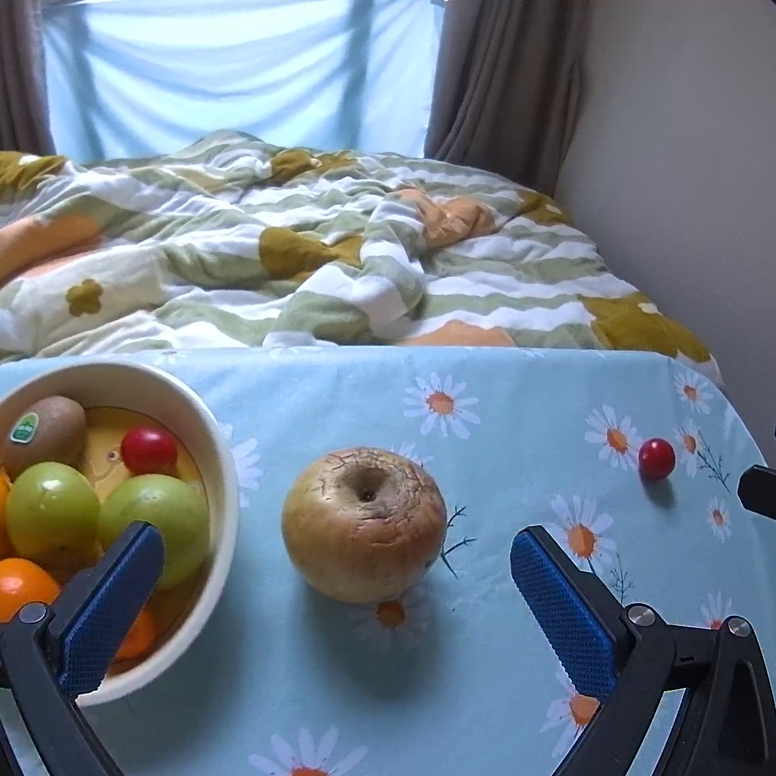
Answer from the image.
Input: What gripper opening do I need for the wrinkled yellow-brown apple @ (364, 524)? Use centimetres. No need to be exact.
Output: 7 centimetres.
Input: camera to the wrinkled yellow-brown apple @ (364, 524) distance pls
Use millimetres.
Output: 152 millimetres.
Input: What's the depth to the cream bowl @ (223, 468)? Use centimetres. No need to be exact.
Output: 19 centimetres.
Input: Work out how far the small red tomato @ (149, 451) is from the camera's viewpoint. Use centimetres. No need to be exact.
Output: 20 centimetres.
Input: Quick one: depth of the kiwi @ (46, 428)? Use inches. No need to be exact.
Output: 7 inches.
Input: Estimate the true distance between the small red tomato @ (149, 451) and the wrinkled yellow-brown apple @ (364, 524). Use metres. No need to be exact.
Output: 0.12 metres.
